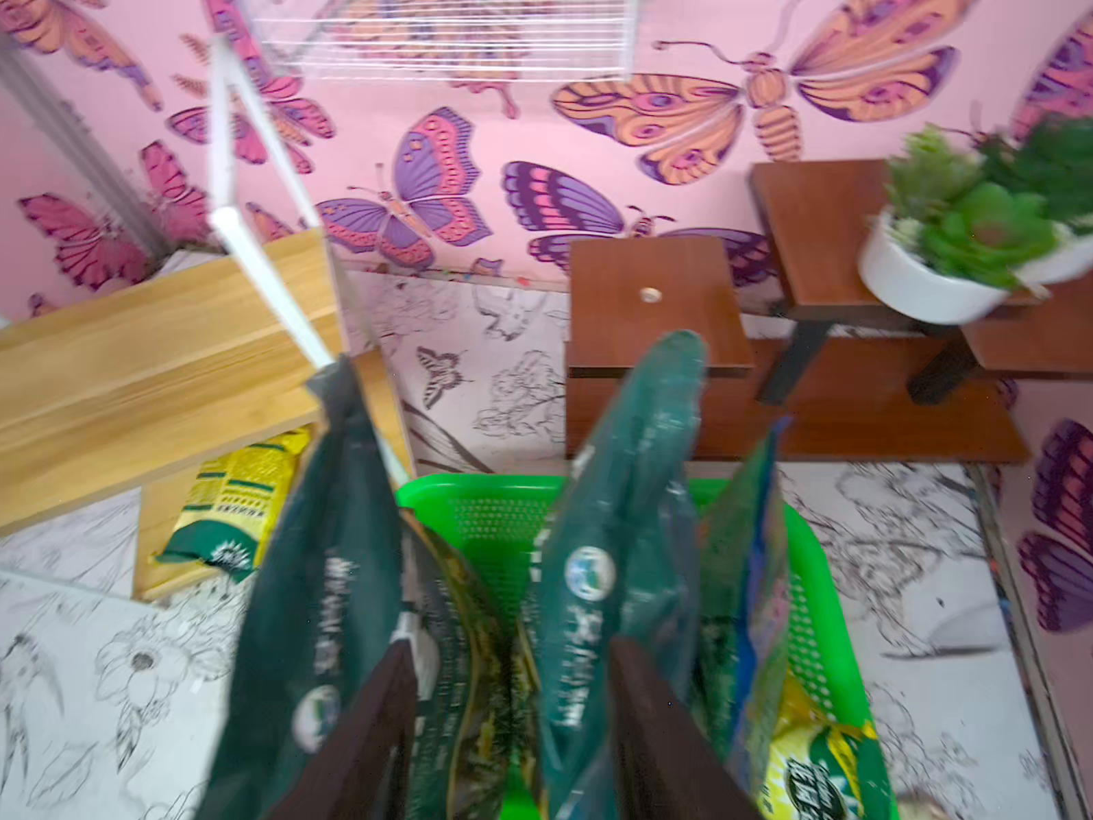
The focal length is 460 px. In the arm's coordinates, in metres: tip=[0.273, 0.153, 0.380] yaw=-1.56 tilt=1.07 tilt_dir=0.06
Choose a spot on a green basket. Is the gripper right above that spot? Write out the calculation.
Green basket: at (480, 500)
Spot straight below the gripper: (539, 703)
Error right in the picture ≈ -0.063 m
Error up in the picture ≈ 0.169 m
Picture right, in the arm's axes = (cos(yaw), sin(yaw)) = (cos(-1.56), sin(-1.56)) = (0.011, -1.000)
Picture up, in the arm's axes = (-sin(yaw), cos(yaw)) = (1.000, 0.011)
Move = error right × picture right + error up × picture up = -0.063 × (0.011, -1.000) + 0.169 × (1.000, 0.011) = (0.168, 0.065) m
Target = tip + move = (0.273, 0.153) + (0.168, 0.065) = (0.441, 0.218) m
Distance to move = √(0.168² + 0.065²) = 0.180 m
Lined up (within 0.02 m)? 0.180 ≥ 0.02, so no
